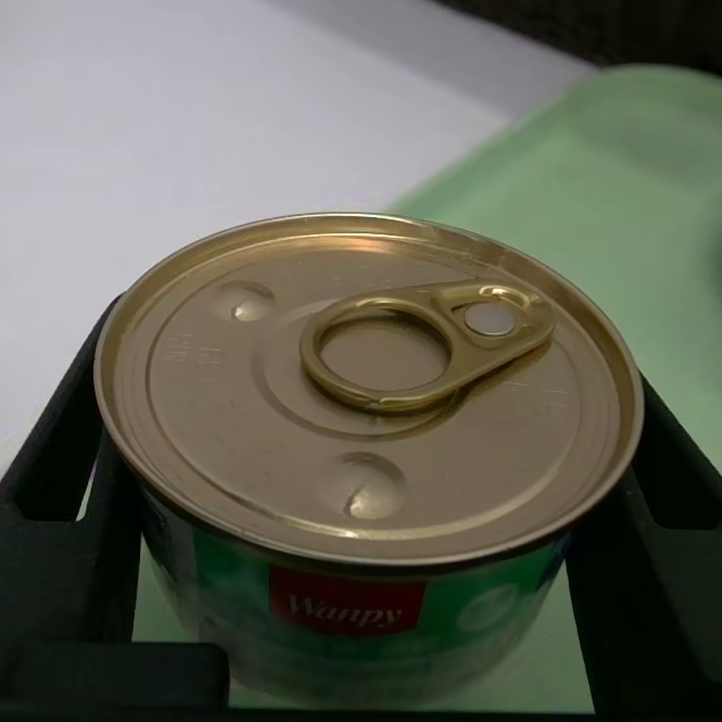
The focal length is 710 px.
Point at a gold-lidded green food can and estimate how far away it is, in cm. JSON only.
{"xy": [366, 383], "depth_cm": 8.6}
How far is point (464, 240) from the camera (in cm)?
10.7
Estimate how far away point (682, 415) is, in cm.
16.7
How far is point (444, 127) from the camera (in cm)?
24.9
